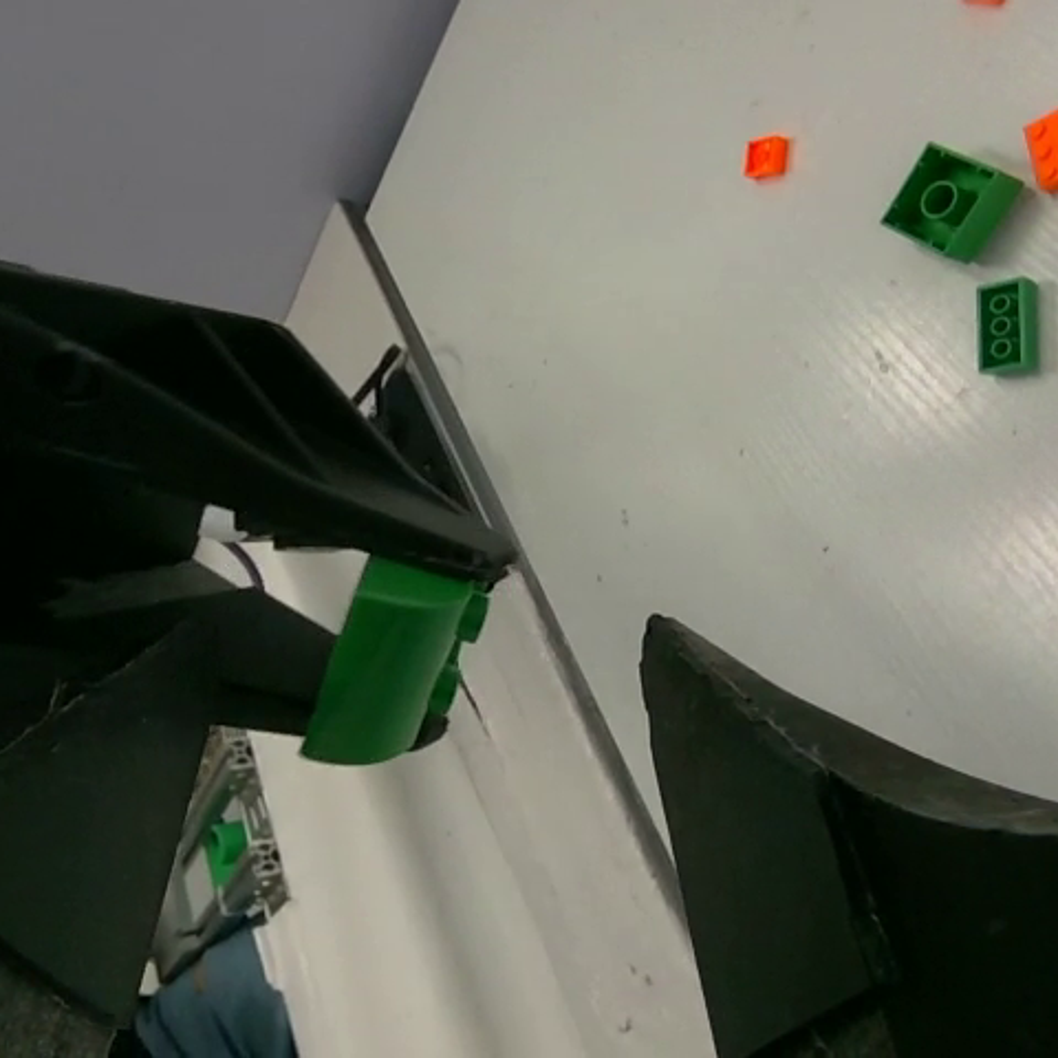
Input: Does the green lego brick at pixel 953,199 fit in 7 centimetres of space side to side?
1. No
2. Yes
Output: 2.
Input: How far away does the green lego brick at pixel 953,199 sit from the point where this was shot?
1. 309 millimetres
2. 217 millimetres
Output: 1.
